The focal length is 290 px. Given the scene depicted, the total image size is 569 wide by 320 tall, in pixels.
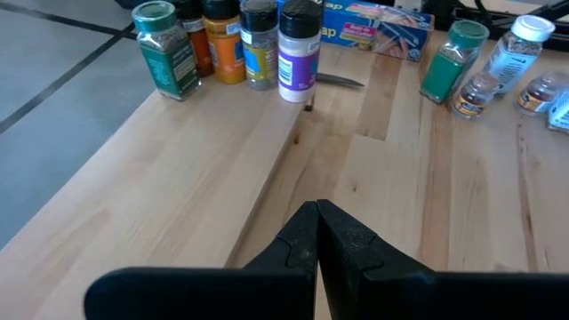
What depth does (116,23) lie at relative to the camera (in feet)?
6.73

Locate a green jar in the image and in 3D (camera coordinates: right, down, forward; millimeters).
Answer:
[164, 49], at (-133, -125, 314)

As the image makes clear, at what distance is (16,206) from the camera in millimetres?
1209

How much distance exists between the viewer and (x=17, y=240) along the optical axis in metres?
0.26

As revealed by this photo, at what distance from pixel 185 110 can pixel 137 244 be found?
0.17m

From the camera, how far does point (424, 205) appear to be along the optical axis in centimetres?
33.3

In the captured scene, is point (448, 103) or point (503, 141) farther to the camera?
point (448, 103)

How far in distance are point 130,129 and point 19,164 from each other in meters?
1.46

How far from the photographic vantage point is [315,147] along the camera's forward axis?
385 millimetres

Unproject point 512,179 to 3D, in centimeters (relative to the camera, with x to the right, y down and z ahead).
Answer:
(28.2, 2.0, 35.5)

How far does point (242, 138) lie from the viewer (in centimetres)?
33.5

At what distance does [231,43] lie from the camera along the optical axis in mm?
345

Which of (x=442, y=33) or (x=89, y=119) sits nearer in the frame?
(x=442, y=33)

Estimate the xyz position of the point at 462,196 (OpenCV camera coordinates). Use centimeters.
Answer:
(20.9, 4.1, 34.0)

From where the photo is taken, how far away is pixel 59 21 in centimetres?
205.9

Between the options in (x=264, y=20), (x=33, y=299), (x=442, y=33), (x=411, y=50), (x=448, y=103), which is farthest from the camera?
(x=442, y=33)

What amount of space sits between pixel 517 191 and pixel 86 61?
2.21 meters

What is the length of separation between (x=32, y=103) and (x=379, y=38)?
1.90m
